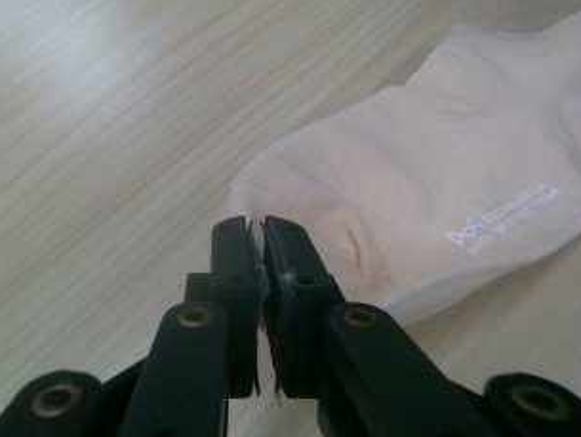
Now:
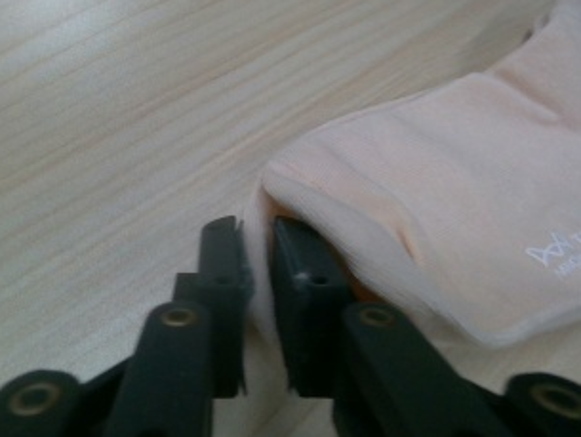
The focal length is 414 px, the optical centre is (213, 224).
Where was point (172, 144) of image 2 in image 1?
[151, 218]
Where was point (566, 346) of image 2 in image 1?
[481, 325]
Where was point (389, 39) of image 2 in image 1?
[314, 95]
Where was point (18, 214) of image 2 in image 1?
[49, 291]
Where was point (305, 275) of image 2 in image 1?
on the gripper
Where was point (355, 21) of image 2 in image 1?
[284, 87]
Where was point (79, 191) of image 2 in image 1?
[88, 266]
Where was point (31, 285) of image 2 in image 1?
[64, 340]
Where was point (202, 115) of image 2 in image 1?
[171, 191]
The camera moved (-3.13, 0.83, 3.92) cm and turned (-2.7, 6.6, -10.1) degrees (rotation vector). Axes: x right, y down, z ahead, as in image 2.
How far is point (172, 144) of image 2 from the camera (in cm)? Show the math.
Match in image 1: (151, 218)
Lens distortion: small
Without the rotation = (151, 218) rotated by (2.7, -6.6, 10.1) degrees = (105, 183)
Parallax in x = 105 − 172 = -67 px
Pixels from centre = 105 − 213 = -108 px
Depth = (focal length × move right − pixels from centre × move ahead) ÷ parallax = (414 × (-3.13) − (-108) × 3.92) ÷ (-67) = (-1295.82 − (-423.36)) ÷ (-67) = -872.46 ÷ (-67) = 13.0 cm
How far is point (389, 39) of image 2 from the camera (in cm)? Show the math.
Match in image 1: (314, 95)
Lens distortion: small
Without the rotation = (314, 95) rotated by (2.7, -6.6, 10.1) degrees = (288, 92)
Parallax in x = 288 − 389 = -101 px
Pixels from centre = 288 − 213 = 75 px
Depth = (focal length × move right − pixels from centre × move ahead) ÷ parallax = (414 × (-3.13) − 75 × 3.92) ÷ (-101) = (-1295.82 − 294) ÷ (-101) = -1589.82 ÷ (-101) = 15.7 cm
